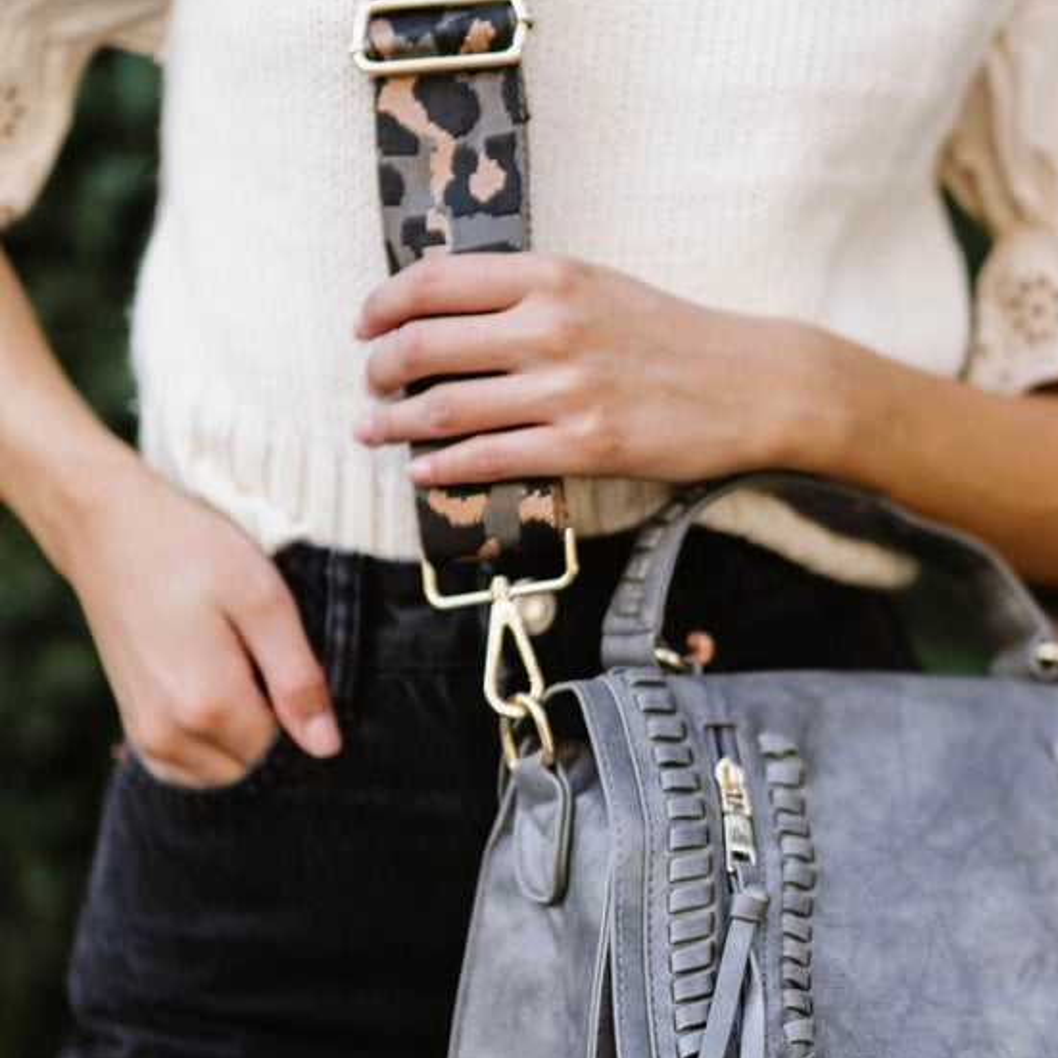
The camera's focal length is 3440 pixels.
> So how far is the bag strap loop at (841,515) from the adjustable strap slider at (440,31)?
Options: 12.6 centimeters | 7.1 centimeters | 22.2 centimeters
22.2 centimeters
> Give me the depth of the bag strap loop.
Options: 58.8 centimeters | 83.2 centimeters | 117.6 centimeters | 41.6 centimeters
117.6 centimeters
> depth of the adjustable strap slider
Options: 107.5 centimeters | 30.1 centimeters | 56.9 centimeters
107.5 centimeters
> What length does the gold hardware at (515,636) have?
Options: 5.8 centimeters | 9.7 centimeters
5.8 centimeters
